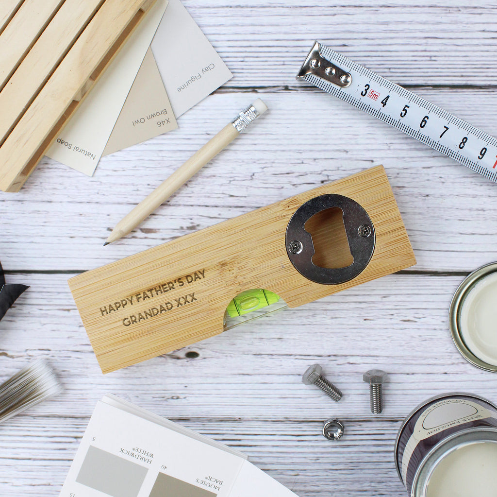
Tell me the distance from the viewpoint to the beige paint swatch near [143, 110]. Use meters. Its depth is about 0.298 m.
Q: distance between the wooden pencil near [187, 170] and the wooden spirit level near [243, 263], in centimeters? About 5.0 cm, straight-line.
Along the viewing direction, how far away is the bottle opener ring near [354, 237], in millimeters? It's 280 mm away.
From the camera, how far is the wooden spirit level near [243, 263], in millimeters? Estimated at 282 mm.
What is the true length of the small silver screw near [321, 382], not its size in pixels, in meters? Best guess, 0.020 m.
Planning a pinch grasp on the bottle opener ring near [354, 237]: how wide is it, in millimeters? I'd estimate 39 mm.
